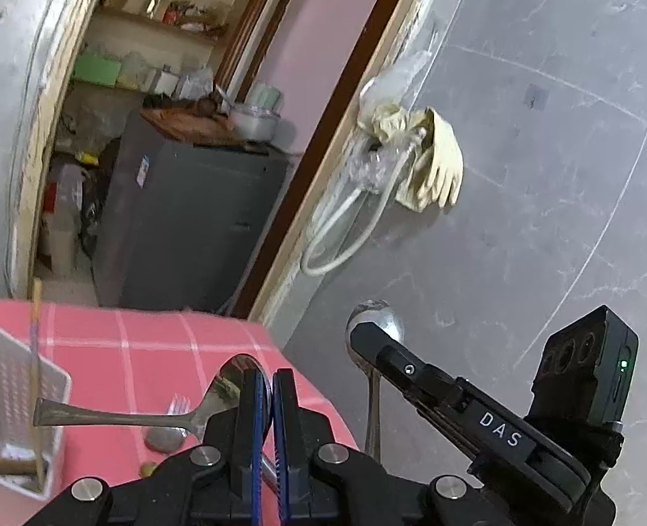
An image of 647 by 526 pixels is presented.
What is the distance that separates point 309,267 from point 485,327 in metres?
0.507

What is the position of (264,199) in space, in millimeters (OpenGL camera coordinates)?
(-213, 233, -1382)

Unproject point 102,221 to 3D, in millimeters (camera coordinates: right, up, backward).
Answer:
(-956, 193, -1461)

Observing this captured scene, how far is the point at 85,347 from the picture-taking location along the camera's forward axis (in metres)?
0.405

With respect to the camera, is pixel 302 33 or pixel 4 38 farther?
pixel 302 33

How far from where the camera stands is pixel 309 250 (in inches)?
40.61

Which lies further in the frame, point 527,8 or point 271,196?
point 271,196

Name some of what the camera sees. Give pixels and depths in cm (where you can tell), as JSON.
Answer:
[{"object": "spoon", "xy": [124, 415]}, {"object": "pink checked worktop", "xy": [148, 346], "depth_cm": 46.4}, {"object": "white utensil holder", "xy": [0, 426], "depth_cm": 22.8}]

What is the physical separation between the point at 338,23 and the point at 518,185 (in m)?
0.988

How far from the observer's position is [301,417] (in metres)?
0.095

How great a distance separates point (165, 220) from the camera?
117.3cm

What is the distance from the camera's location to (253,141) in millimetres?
1343

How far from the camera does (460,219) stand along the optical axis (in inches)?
32.97

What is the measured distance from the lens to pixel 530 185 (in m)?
0.713

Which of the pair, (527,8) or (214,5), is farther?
(214,5)

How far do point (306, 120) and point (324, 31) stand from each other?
0.409 m

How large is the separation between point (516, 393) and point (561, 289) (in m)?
0.227

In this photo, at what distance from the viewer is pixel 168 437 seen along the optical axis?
1.210 ft
